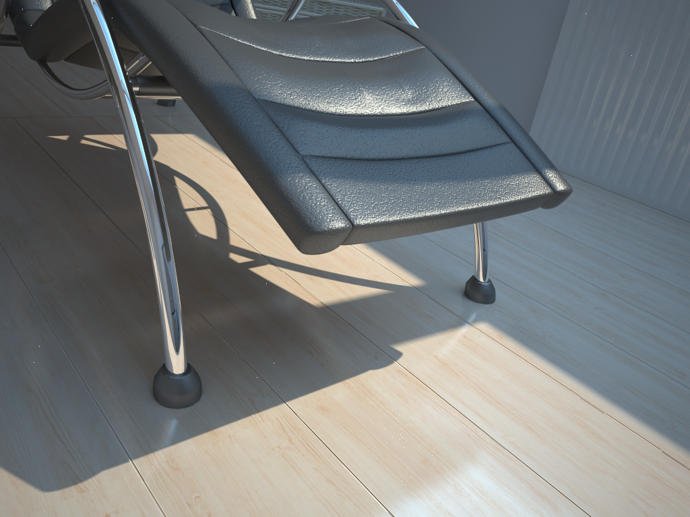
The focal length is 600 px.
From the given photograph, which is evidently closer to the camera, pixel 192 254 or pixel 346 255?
pixel 192 254

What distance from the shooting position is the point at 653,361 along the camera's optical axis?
1274 millimetres

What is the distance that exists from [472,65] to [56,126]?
1.99 m

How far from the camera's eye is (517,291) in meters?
1.47

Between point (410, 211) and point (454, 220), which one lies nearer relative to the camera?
point (410, 211)

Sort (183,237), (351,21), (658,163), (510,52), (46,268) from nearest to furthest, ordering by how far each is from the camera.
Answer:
(46,268), (351,21), (183,237), (658,163), (510,52)

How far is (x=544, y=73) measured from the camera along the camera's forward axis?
9.03ft

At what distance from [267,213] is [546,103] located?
5.18ft

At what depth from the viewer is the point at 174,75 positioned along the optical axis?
0.86 m

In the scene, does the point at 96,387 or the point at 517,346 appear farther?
the point at 517,346

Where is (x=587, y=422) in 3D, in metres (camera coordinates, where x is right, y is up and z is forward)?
(0.42, -0.29, 1.05)

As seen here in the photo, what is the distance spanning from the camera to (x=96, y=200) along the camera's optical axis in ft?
5.04

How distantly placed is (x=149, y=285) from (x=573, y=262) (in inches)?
45.7

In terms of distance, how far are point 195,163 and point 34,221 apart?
0.63 metres

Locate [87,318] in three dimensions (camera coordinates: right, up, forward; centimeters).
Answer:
(-46, -11, 107)

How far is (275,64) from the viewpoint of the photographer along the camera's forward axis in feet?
3.19

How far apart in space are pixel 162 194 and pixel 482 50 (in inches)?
78.3

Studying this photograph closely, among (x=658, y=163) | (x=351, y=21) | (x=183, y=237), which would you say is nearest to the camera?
(x=351, y=21)

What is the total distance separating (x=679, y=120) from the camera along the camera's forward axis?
2.23m

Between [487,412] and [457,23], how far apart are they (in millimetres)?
2546

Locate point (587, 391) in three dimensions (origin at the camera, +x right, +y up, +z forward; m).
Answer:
(0.46, -0.25, 1.13)

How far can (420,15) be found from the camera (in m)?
3.25

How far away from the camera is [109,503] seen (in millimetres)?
737
